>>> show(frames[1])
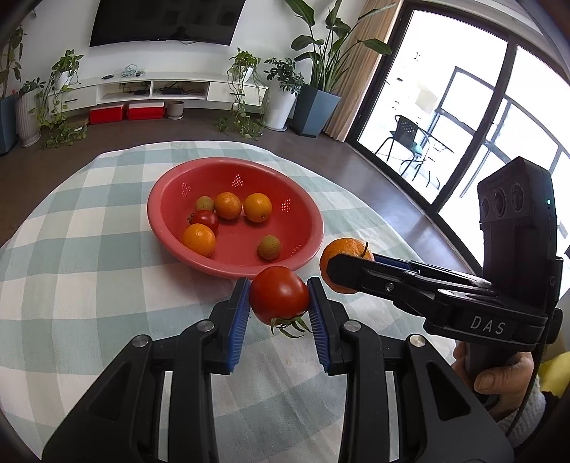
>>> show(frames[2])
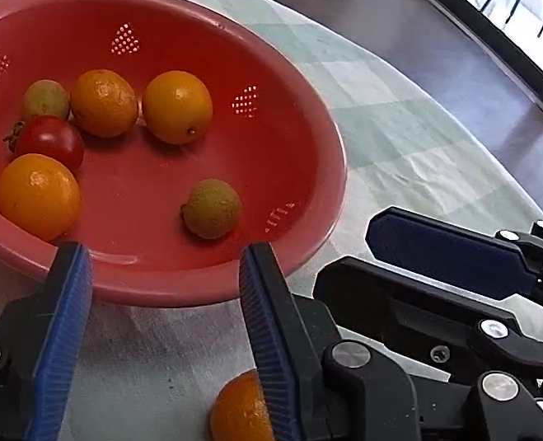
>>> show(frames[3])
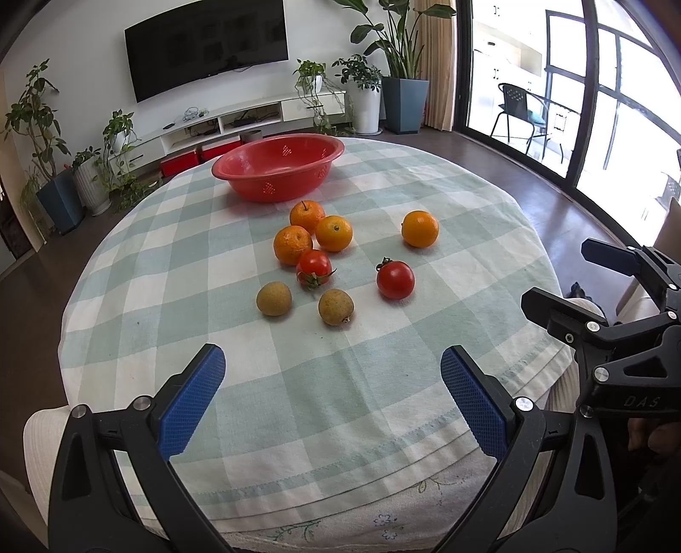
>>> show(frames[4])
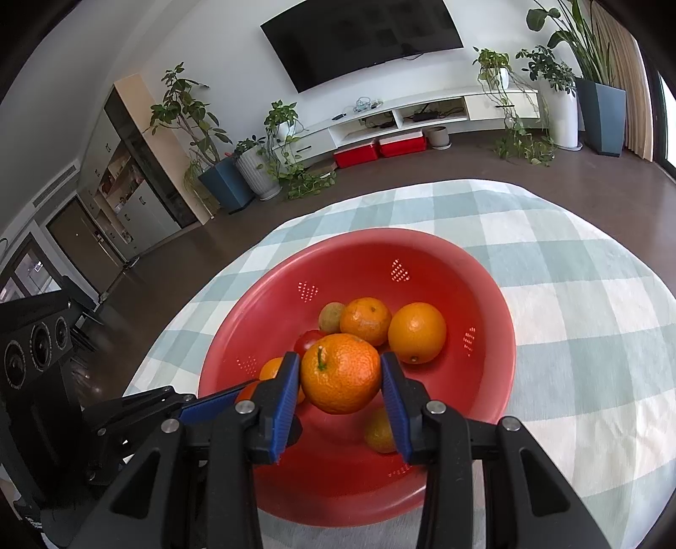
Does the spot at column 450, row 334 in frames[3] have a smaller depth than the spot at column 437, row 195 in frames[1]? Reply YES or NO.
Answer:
YES
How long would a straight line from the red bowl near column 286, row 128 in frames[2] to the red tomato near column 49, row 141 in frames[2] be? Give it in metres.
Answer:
0.12
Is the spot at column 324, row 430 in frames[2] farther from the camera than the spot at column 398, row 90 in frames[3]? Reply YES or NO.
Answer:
NO
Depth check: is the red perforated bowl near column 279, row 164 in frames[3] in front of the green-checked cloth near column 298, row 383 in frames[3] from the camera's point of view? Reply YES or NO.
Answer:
NO
